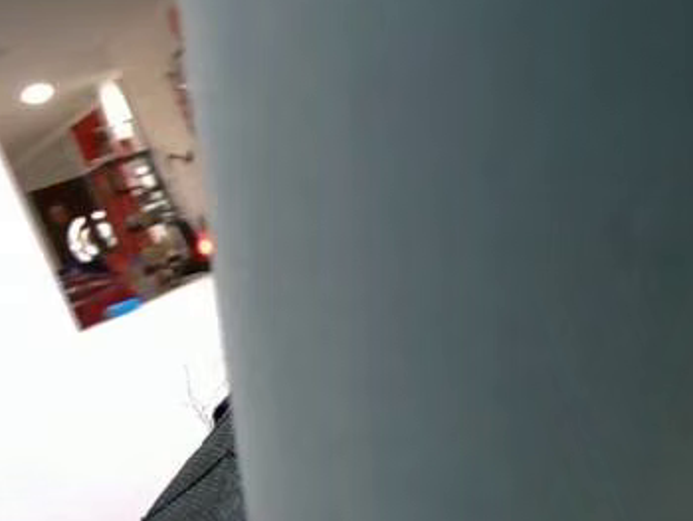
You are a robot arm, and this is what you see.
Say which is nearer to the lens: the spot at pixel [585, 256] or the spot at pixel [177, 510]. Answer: spot at pixel [585, 256]
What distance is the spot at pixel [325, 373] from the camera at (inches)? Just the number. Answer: 2.0
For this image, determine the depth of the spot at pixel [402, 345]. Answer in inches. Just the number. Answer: 1.8
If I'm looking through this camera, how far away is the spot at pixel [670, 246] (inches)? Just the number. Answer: 1.6
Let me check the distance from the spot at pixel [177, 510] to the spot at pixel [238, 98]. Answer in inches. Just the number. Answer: 1.7
